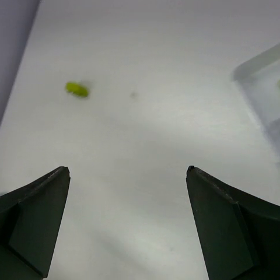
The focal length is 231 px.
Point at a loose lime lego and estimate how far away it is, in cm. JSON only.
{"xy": [77, 89], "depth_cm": 50.4}
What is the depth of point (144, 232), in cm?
37.8
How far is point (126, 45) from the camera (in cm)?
48.2
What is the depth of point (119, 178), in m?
0.427
